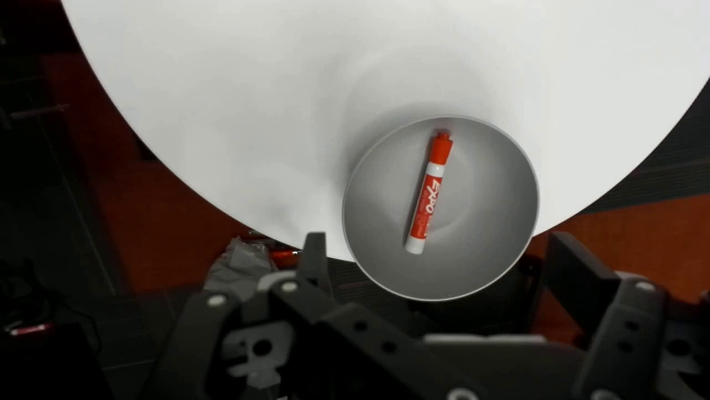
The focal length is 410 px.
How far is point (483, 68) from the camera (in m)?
0.381
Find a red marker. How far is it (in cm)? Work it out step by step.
Location: (442, 143)
Edges: (411, 253), (445, 132)
Apparent span = √((445 − 411)² + (253 − 132)²) = 126 px
True span ≈ 12.2 cm
Distance = focal length × true span / apparent span = 410 × 12.2 / 126 = 39.7 cm
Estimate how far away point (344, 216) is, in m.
0.348
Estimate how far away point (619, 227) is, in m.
1.393
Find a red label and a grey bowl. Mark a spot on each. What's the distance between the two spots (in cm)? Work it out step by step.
Red label: at (432, 182), depth ≈ 38.4 cm
Grey bowl: at (481, 228), depth ≈ 40.3 cm
Difference in the image plane ≈ 6.9 cm
Depth difference = 40.3 − 38.4 = 1.9 cm
Total distance = √(difference in the image plane² + depth difference²) = √(6.9² + 1.9²) = 7.2 cm
